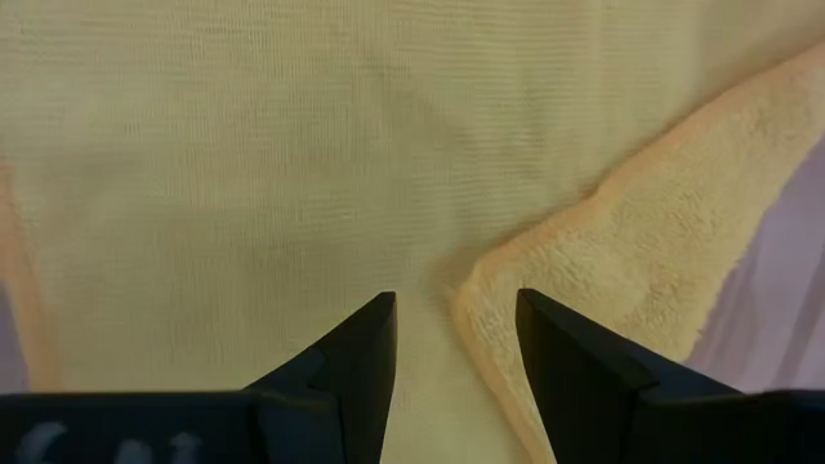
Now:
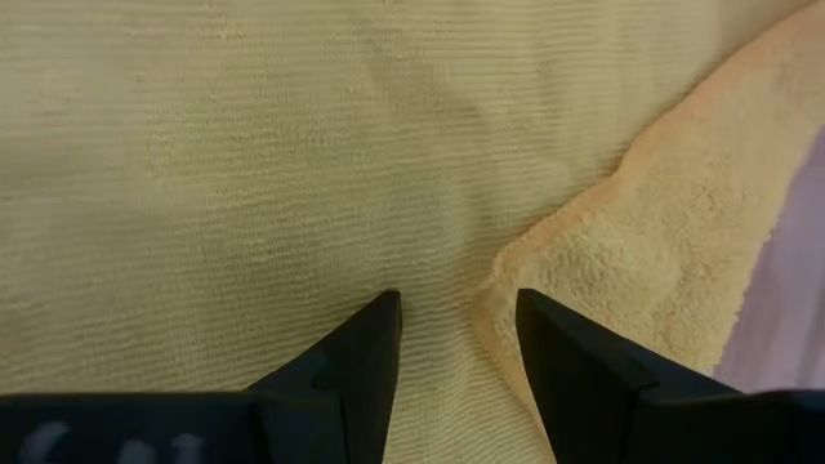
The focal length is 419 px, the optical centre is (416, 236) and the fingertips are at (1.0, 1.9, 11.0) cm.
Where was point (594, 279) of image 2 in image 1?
[565, 289]
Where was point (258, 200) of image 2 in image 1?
[278, 203]
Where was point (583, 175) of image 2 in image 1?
[562, 197]
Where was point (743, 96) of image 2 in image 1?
[719, 136]
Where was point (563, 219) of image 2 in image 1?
[540, 235]
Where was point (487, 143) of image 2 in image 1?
[476, 165]
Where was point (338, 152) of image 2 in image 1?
[346, 166]
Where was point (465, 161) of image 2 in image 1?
[456, 180]
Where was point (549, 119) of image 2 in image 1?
[534, 147]
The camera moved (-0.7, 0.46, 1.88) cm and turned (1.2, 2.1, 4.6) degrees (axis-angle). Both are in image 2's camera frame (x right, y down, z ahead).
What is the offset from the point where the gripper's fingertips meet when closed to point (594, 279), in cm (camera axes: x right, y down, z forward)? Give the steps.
Same point in image 1: (565, 289)
Lens distortion: small
Without the rotation = (565, 289) rotated by (-1.2, -2.1, -4.6) degrees = (552, 286)
Shift in x = 552 - 594 = -42 px
Pixels from centre = 552 - 416 = 136 px
Depth = (focal length * move right - pixels from centre * move ahead) / shift = (419 * (-0.7) - 136 * 1.88) / (-42) = (-293.3 - 255.68) / (-42) = -548.98 / (-42) = 13.1 cm
Right of the camera = (x - centre x) * depth / focal length = (594 - 416) * 13.1 / 419 = 5.6 cm
Down from the camera = (y - centre y) * depth / focal length = (279 - 236) * 13.1 / 419 = 1.3 cm
Offset = (right, down, depth) - fingertips = (5.6, 1.3, 13.1) - (1.0, 1.9, 11.0) = (4.6, -0.6, 2.1) cm
Between the fingers? no
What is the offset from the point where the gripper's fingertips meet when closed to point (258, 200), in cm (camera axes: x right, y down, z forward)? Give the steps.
Same point in image 1: (278, 203)
Lens distortion: small
Without the rotation = (278, 203) rotated by (-1.2, -2.1, -4.6) degrees = (259, 223)
Shift in y = 223 - 200 = 23 px
Pixels from centre = 223 - 236 = -13 px
Depth = (focal length * move down - pixels from centre * move ahead) / shift = (419 * 0.46 - (-13) * 1.88) / 23 = (192.74 - (-24.44)) / 23 = 217.18 / 23 = 9.4 cm
Right of the camera = (x - centre x) * depth / focal length = (258 - 416) * 9.4 / 419 = -3.5 cm
Down from the camera = (y - centre y) * depth / focal length = (200 - 236) * 9.4 / 419 = -0.8 cm
Offset = (right, down, depth) - fingertips = (-3.5, -0.8, 9.4) - (1.0, 1.9, 11.0) = (-4.5, -2.7, -1.6) cm
Between the fingers? no
